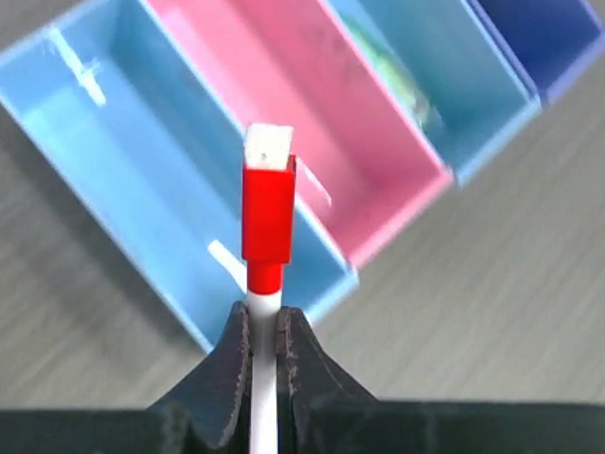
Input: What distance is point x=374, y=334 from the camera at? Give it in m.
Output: 0.343
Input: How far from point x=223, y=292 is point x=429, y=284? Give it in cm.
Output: 13.7
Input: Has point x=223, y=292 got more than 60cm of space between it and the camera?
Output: No
